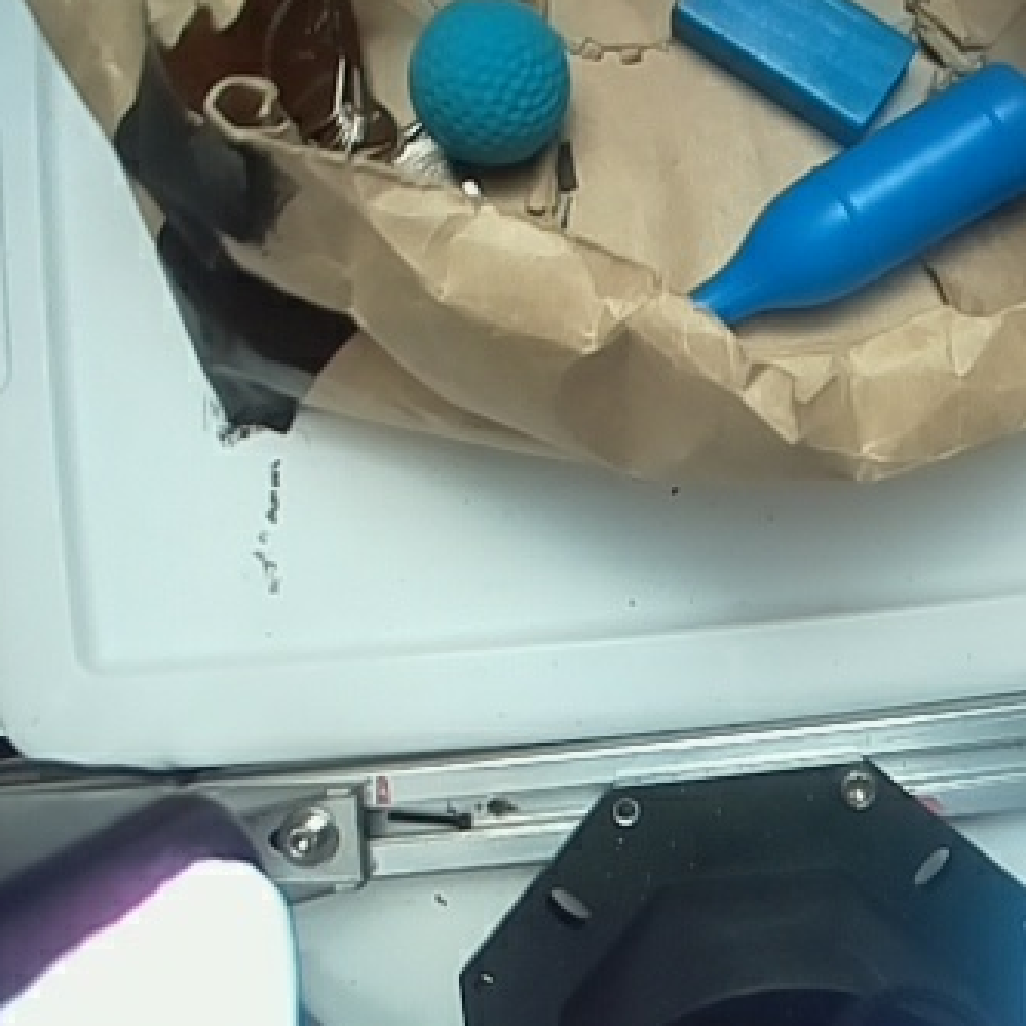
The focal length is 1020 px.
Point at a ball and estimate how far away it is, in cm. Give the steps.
Pixel: (488, 78)
Edges: (408, 84), (568, 84)
Size in pixels = 568 - 408 = 160 px
True size ≈ 4.1 cm
Depth = focal length * true size / size in pixels = 1020 * 4.1 / 160 = 26.1 cm
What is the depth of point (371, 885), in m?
0.286
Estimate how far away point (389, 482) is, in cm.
28.9
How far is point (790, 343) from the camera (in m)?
0.274
